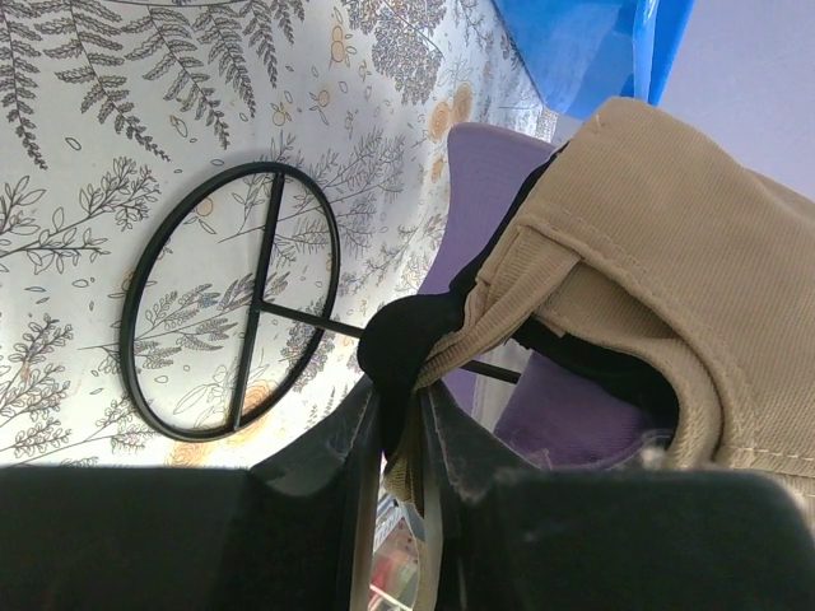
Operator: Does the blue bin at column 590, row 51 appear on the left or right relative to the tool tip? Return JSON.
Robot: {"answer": "right"}
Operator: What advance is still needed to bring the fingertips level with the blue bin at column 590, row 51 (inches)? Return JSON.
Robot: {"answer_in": 13.2}
